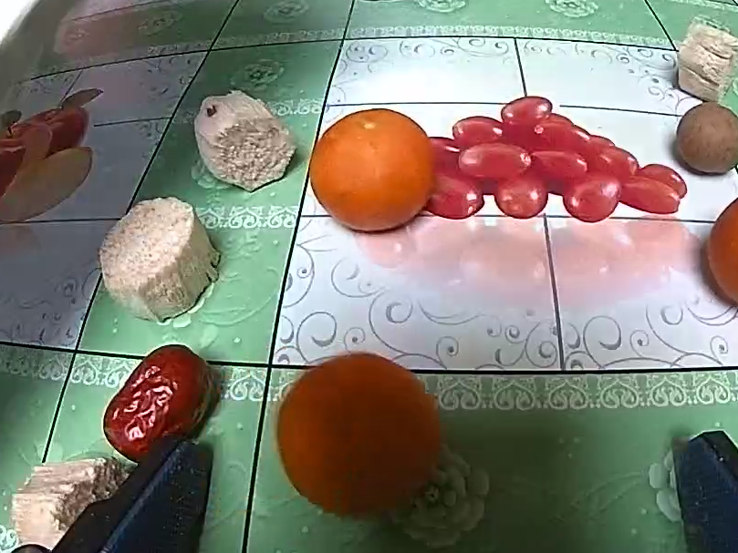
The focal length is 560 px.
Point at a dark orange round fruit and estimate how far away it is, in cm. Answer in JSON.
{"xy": [359, 421], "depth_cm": 9.3}
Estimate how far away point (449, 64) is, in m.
0.20
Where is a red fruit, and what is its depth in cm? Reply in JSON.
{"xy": [593, 195], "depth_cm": 15.6}
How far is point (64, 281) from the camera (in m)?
0.14
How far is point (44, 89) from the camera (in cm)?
20.3
